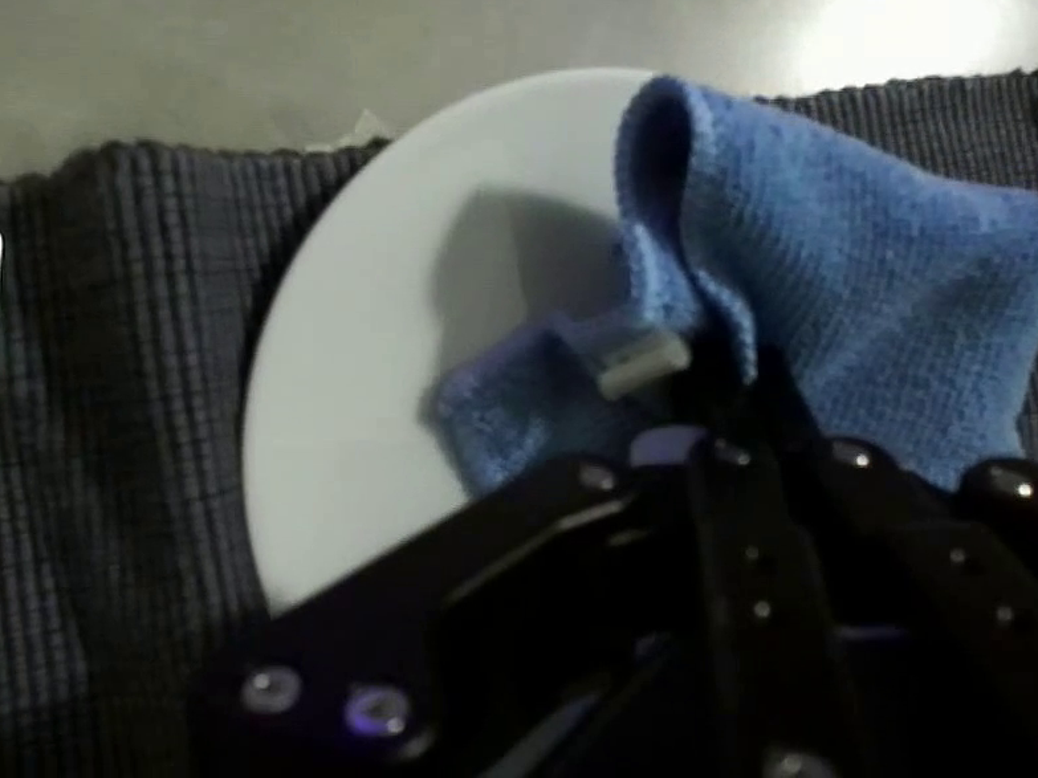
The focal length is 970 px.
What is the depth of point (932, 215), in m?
0.157
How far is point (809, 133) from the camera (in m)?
0.155
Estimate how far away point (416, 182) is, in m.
0.172
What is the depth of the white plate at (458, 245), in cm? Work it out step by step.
Actual span ≈ 10.6 cm
Edges: (253, 548), (606, 69)
Span in pixels = √((606 - 253)² + (548 - 69)²) = 595 px
Distance from the camera = focal length · actual span / span in pixels = 970 · 10.6 / 595 = 17.3 cm
